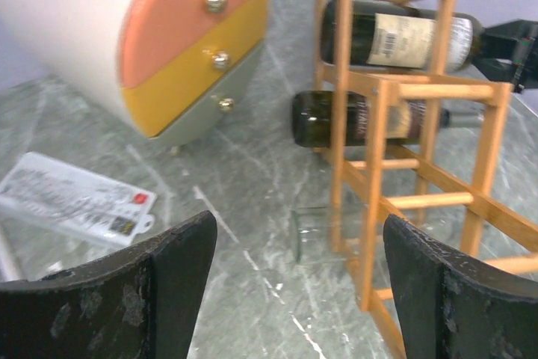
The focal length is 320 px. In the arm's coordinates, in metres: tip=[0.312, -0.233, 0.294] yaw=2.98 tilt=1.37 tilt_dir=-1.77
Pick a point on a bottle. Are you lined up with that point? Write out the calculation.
Bottle: at (393, 28)
Spot straight below the gripper: (265, 299)
Error right in the picture ≈ 0.116 m
Error up in the picture ≈ 0.281 m
Picture right, in the arm's axes = (cos(yaw), sin(yaw)) = (cos(2.98), sin(2.98)) = (-0.987, 0.161)
Picture up, in the arm's axes = (-sin(yaw), cos(yaw)) = (-0.161, -0.987)
Move = error right * picture right + error up * picture up = 0.116 * (-0.987, 0.161) + 0.281 * (-0.161, -0.987) = (-0.160, -0.259) m
Goal = tip + move = (0.312, -0.233) + (-0.160, -0.259) = (0.152, -0.492) m
Length of the move = sqrt((-0.160)^2 + (-0.259)^2) = 0.304 m
Lined up (within 0.02 m)? 0.304 >= 0.02, so no
